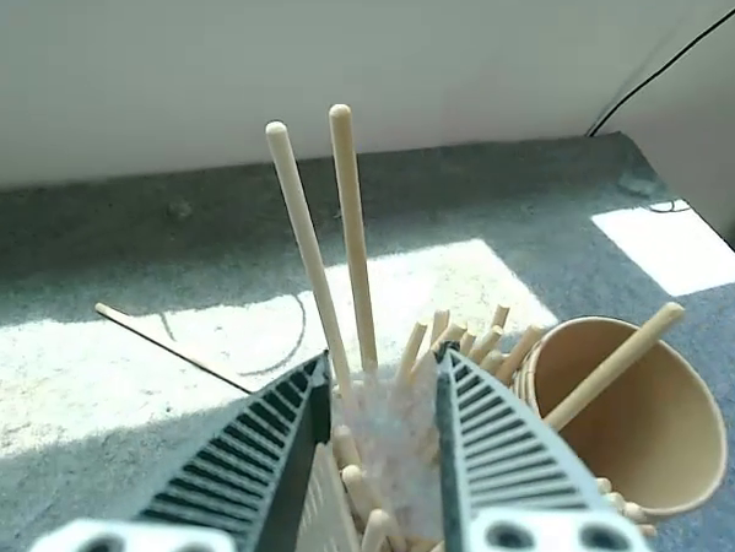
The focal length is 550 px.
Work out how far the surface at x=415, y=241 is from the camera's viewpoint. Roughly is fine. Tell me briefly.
I'd estimate 49 centimeters.

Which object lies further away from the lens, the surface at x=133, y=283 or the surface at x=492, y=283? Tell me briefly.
The surface at x=492, y=283.

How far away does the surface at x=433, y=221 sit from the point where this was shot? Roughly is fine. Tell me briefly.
Approximately 51 centimeters.

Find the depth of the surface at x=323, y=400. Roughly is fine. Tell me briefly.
Depth: 12 centimeters.

